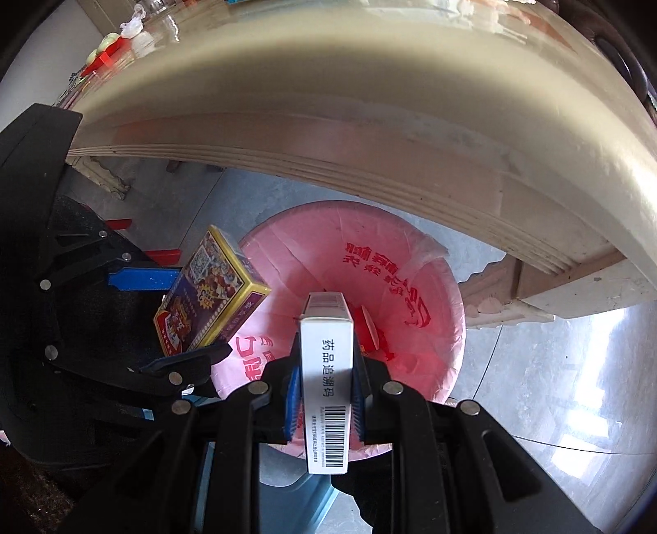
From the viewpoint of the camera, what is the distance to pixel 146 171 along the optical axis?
73.1 cm

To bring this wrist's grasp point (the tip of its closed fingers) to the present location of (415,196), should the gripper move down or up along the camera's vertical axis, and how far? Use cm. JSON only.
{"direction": "up", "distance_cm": 8.2}

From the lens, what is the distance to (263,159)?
0.510 ft

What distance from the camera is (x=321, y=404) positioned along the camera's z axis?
0.094 metres

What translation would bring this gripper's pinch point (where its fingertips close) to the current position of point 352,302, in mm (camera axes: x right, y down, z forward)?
(50, 9, 333)

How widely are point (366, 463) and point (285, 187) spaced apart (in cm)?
58.3

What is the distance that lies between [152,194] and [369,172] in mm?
871

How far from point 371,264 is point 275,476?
13.60 inches

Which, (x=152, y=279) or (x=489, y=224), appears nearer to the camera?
(x=489, y=224)

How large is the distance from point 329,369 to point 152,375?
81 mm

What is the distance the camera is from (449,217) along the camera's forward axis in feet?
0.435

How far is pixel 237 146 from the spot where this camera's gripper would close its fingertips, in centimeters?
13.9

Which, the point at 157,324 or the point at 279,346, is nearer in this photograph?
the point at 157,324

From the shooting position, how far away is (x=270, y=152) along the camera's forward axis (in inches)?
5.64

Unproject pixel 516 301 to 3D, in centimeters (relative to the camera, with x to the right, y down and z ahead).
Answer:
(17.6, 2.2, 18.3)

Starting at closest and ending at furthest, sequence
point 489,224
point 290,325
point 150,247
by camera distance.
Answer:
point 489,224, point 290,325, point 150,247

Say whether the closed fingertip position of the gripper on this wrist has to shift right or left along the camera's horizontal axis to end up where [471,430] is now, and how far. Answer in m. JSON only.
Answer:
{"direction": "right", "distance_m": 0.041}

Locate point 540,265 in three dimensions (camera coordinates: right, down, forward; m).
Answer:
(0.142, -0.008, 0.122)

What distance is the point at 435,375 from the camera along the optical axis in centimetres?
21.0

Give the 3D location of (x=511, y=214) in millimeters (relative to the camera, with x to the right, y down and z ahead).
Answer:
(87, -30, 92)

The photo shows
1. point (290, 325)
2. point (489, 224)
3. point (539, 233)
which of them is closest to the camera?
point (539, 233)

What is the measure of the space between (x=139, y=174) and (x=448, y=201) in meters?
1.077

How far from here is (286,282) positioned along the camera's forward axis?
0.363 meters

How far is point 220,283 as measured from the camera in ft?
0.432

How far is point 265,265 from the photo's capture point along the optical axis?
0.299 metres

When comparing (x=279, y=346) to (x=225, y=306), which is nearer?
(x=225, y=306)

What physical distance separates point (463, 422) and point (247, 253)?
0.248m
